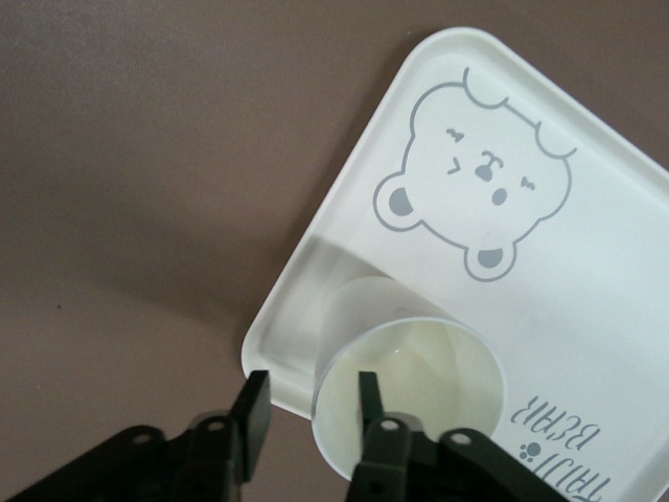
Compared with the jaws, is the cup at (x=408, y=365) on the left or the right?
right
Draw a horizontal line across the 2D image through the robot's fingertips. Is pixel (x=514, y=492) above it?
No.
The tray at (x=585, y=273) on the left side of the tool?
No.
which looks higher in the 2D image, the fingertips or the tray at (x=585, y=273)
The tray at (x=585, y=273).
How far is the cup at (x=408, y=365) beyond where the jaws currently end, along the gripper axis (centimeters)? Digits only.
6.4
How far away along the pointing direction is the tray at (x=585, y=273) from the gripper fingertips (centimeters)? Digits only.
8.1
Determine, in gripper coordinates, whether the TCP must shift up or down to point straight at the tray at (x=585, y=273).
up
